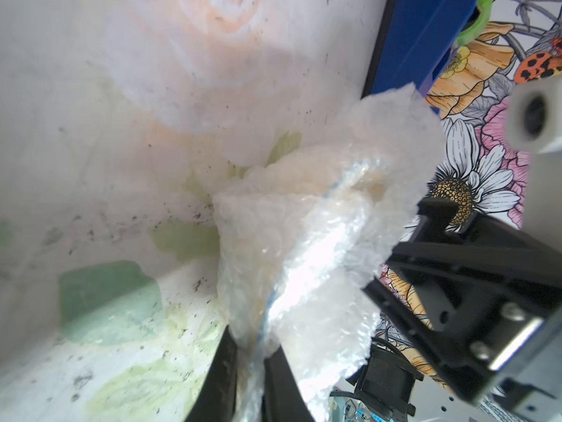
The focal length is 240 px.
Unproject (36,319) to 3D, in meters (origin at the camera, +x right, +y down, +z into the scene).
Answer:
(-0.069, 0.029, 0.059)

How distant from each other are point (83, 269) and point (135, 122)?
0.149ft

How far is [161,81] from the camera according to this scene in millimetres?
68

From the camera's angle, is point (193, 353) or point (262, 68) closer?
point (262, 68)

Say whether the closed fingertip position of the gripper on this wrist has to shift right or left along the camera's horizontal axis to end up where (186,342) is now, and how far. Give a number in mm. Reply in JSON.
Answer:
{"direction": "left", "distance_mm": 38}

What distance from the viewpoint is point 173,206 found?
8.7 centimetres

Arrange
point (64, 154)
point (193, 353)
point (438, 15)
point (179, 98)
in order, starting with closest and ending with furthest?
point (64, 154) → point (179, 98) → point (193, 353) → point (438, 15)

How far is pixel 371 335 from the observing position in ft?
0.471

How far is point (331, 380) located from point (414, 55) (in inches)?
9.72

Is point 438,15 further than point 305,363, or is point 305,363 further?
point 438,15

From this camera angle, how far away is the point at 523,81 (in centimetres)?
51.1

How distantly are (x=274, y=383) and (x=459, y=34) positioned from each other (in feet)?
0.955

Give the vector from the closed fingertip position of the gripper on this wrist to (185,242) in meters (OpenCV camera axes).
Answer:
(-0.030, -0.035, 0.003)

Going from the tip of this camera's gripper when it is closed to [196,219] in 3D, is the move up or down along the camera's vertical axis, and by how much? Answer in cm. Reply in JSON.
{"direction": "up", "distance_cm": 4.5}

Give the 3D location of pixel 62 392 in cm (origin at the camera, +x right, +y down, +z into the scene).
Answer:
(-7.4, 5.8, 7.2)

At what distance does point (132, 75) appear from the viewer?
61 millimetres

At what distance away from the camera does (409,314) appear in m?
0.133

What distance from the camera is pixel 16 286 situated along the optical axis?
0.053 m

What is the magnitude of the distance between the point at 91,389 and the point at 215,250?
6.7 cm

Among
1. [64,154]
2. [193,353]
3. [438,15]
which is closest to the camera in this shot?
[64,154]

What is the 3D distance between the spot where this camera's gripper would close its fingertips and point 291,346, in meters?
0.021

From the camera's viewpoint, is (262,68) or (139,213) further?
(262,68)

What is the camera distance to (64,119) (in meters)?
0.051

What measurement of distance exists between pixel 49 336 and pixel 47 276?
20mm

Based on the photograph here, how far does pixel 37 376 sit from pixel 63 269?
3.4 centimetres

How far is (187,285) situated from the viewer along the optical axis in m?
0.108

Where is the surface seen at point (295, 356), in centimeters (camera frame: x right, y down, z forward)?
(0.6, 6.1, 10.9)
